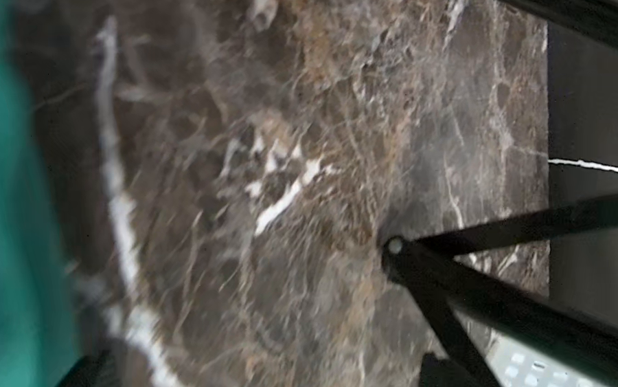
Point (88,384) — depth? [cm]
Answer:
about 9.0 centimeters
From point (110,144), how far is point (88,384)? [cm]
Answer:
about 6.5 centimeters
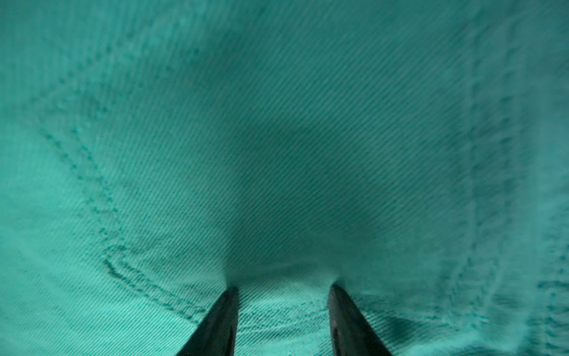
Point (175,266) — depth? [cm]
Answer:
about 9.2 centimeters
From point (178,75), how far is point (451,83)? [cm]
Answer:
about 8.7 centimeters
